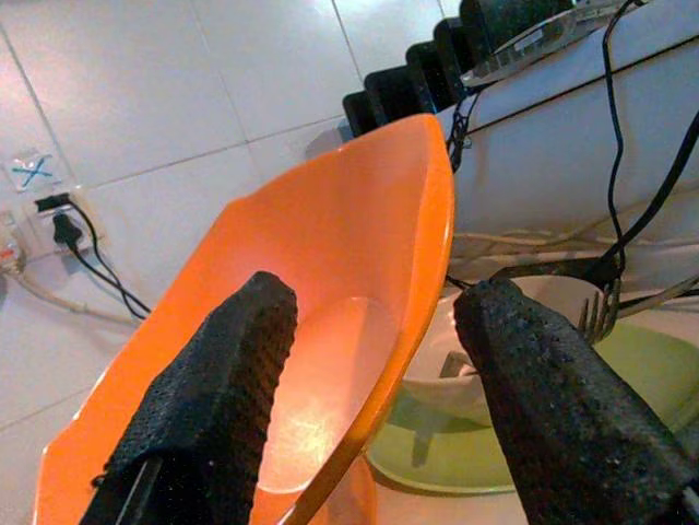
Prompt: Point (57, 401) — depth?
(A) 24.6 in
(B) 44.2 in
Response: A

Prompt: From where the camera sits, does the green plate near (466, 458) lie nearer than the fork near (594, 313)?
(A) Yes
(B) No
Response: B

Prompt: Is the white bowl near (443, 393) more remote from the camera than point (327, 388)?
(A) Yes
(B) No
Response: A

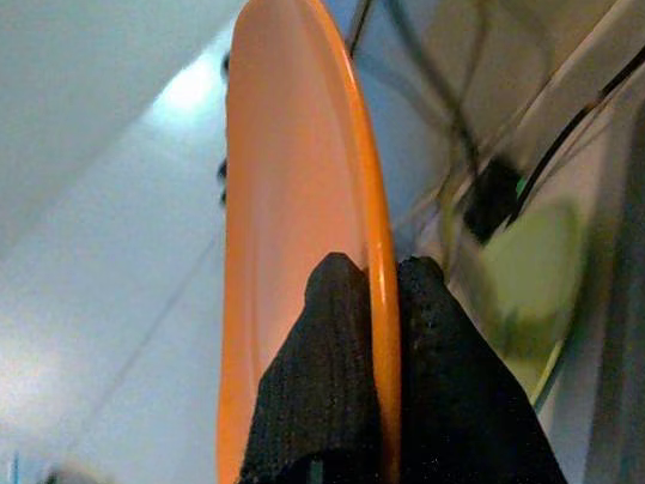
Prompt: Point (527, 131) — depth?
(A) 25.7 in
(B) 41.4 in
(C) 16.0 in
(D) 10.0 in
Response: C

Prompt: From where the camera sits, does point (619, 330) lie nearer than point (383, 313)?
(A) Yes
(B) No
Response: B

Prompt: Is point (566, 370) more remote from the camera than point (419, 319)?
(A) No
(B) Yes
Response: B

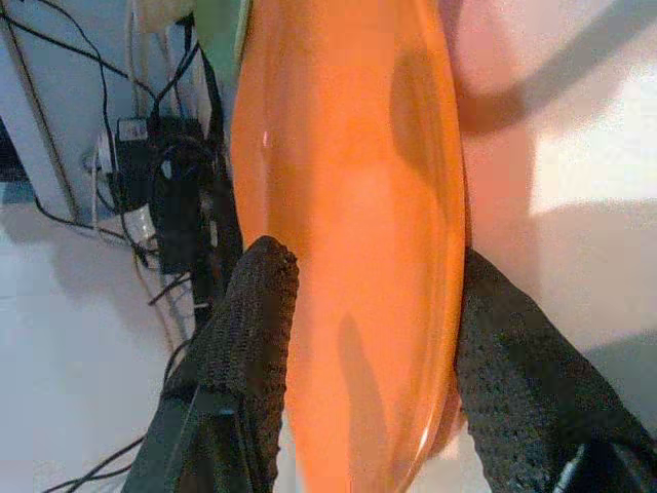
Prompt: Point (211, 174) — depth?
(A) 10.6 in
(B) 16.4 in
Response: B

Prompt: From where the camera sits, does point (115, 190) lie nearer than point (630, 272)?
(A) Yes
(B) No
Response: B

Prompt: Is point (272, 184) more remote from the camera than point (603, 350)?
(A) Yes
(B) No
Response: A

